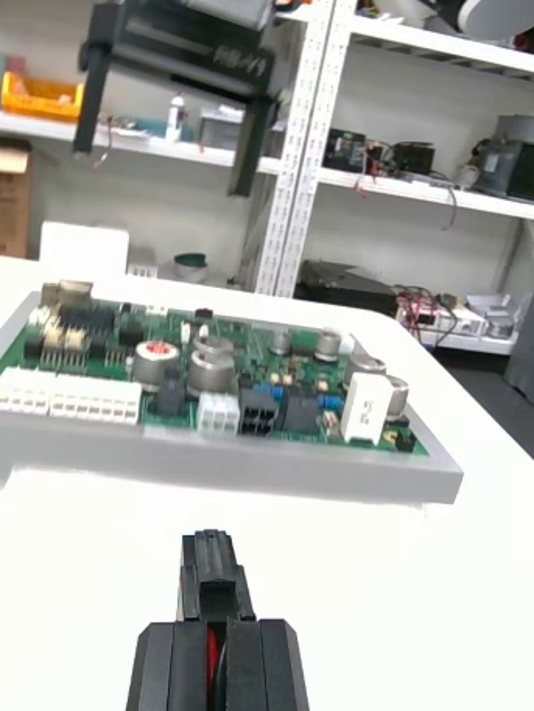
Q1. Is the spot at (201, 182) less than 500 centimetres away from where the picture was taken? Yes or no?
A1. Yes

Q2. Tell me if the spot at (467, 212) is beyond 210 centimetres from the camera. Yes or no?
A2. Yes

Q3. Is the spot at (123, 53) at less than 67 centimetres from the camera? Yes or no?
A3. Yes

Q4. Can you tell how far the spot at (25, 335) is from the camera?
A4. The spot at (25, 335) sits about 28.2 centimetres away.

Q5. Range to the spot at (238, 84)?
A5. It's 35.0 centimetres away.

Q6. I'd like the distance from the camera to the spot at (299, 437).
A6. Looks like 24.1 centimetres.

